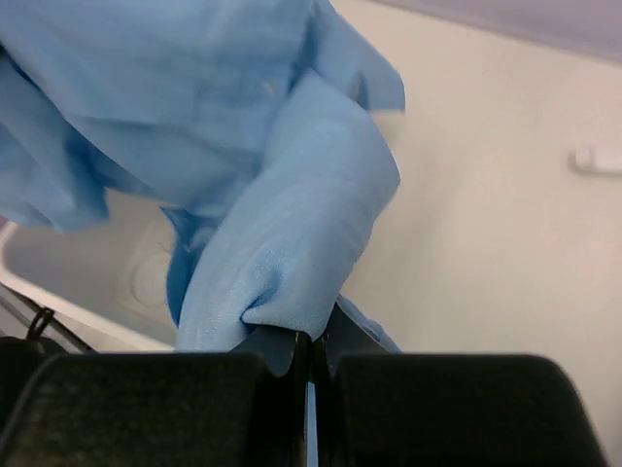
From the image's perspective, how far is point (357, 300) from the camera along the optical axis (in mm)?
468

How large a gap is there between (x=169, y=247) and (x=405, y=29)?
21.93 inches

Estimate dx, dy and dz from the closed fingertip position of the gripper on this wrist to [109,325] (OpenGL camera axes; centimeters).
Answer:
(-16.9, -5.3, -16.4)

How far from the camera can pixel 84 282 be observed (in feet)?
1.33

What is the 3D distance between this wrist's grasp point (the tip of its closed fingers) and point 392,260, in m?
0.35

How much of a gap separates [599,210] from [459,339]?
252mm

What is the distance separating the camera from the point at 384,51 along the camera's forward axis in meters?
0.67

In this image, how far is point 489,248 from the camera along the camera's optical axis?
0.47 metres

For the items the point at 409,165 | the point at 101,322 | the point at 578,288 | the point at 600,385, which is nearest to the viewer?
the point at 101,322

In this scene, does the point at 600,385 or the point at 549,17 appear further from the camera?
the point at 549,17

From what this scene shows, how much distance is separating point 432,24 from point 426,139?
25.9 centimetres

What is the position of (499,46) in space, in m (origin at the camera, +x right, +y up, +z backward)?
(0.304, 0.316, -0.622)

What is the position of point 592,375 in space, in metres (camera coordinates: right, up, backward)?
(0.292, -0.145, -0.397)

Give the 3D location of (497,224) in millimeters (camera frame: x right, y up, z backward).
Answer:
(235, 17, -488)

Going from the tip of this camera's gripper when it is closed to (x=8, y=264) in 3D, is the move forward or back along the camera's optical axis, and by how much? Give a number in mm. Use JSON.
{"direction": "forward", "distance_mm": 191}

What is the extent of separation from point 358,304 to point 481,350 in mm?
147

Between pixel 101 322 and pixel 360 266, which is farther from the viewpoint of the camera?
pixel 360 266

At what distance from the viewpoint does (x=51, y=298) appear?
1.090 ft

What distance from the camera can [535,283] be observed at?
0.45 m

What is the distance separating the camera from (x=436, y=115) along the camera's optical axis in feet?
1.92

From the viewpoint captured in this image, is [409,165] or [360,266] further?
[409,165]

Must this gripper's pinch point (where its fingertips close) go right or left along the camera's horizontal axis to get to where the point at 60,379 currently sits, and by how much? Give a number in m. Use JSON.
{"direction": "left", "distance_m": 0.020}

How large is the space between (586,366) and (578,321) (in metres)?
0.05

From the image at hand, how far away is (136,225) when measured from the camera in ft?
1.53

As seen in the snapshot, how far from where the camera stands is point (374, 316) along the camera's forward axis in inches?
17.97

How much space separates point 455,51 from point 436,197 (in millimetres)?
301

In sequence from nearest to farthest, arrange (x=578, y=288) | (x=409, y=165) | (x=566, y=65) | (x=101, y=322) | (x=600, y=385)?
(x=101, y=322), (x=600, y=385), (x=578, y=288), (x=409, y=165), (x=566, y=65)
